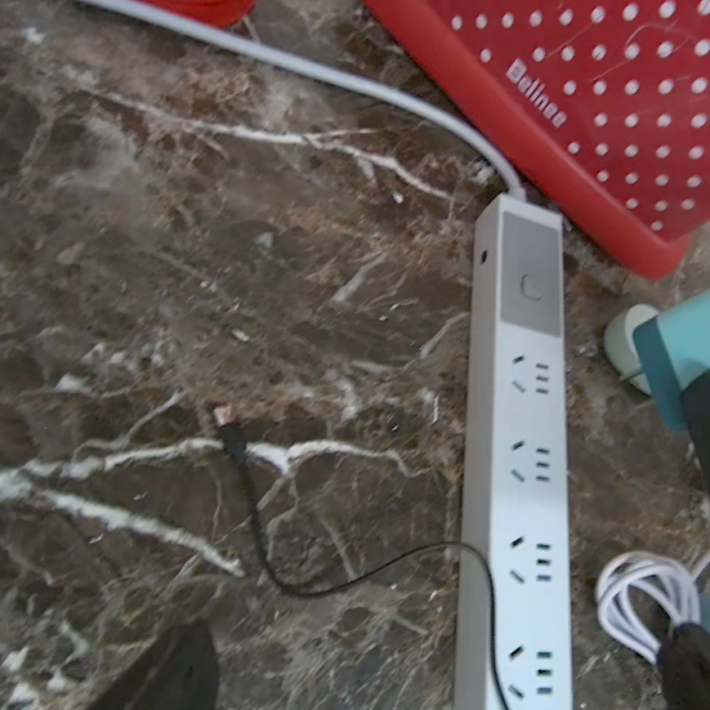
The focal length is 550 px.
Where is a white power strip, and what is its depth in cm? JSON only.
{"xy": [513, 496], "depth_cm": 25.6}
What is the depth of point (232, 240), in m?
0.272
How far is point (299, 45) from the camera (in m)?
0.326
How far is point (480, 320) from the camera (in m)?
0.299
